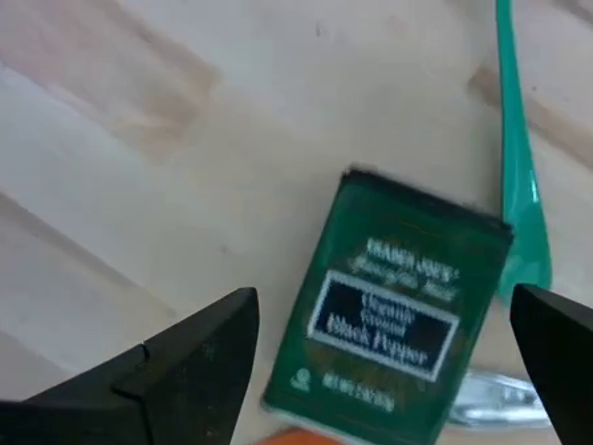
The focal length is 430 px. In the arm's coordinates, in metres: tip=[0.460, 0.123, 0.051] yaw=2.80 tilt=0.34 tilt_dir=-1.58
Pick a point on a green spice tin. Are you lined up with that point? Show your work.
Green spice tin: pixel (411, 251)
Going straight down, the gripper lands at: (398, 294)
Error right in the image: about 0.004 m
Error up in the image: about 0.014 m
Image right, in the arm's axes = (cos(yaw), sin(yaw)) = (cos(2.80), sin(2.80)) = (-0.942, 0.335)
Image up, in the arm's axes = (-sin(yaw), cos(yaw)) = (-0.335, -0.942)
Move = error right * image right + error up * image up = 0.004 * (-0.942, 0.335) + 0.014 * (-0.335, -0.942) = (-0.008, -0.012) m
Goal = tip + move = (0.460, 0.123) + (-0.008, -0.012) = (0.452, 0.111) m
Length of the move = sqrt((-0.008)^2 + (-0.012)^2) = 0.014 m
Lined up (within 0.02 m)? 0.014 < 0.02, so yes
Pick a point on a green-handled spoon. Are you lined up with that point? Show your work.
Green-handled spoon: pixel (526, 266)
Going straight down, the gripper lands at: (398, 294)
Error right in the image: about 0.045 m
Error up in the image: about 0.007 m
Image right, in the arm's axes = (cos(yaw), sin(yaw)) = (cos(2.80), sin(2.80)) = (-0.942, 0.335)
Image up, in the arm's axes = (-sin(yaw), cos(yaw)) = (-0.335, -0.942)
Move = error right * image right + error up * image up = 0.045 * (-0.942, 0.335) + 0.007 * (-0.335, -0.942) = (-0.045, 0.008) m
Goal = tip + move = (0.460, 0.123) + (-0.045, 0.008) = (0.415, 0.131) m
Length of the move = sqrt((-0.045)^2 + 0.008^2) = 0.046 m
Lined up (within 0.02 m)? 0.046 >= 0.02, so no
